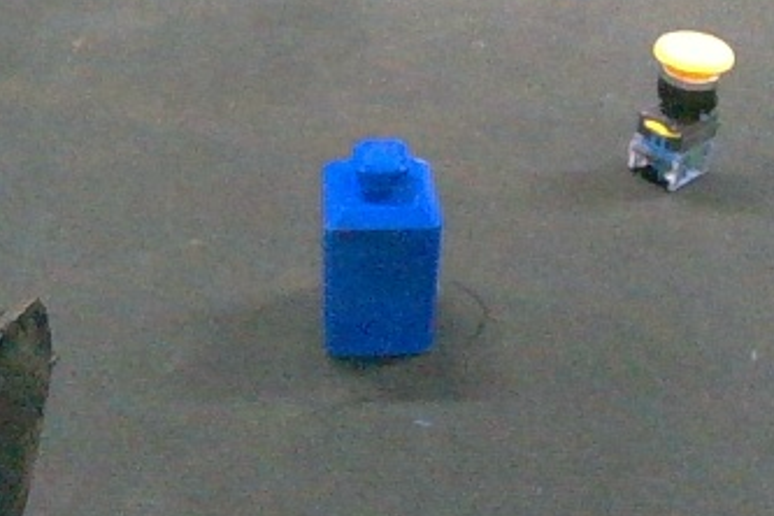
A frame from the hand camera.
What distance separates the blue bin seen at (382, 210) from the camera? Depth: 36.9 cm.
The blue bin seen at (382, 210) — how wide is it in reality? Probably around 4.5 cm.
